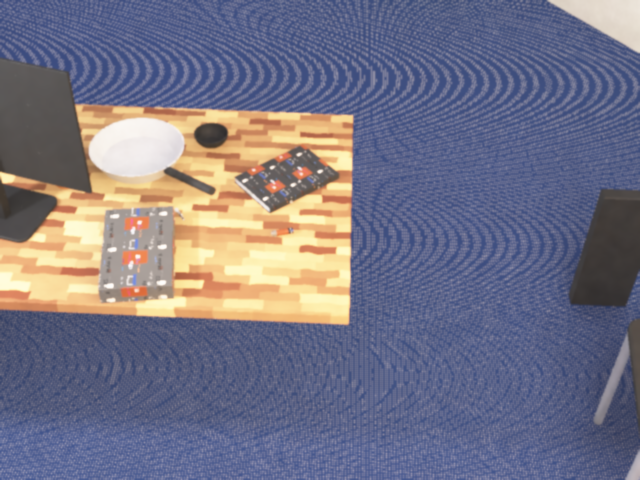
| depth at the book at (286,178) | 2.29 metres |
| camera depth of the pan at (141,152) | 2.37 metres |
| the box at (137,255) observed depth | 2.04 metres |
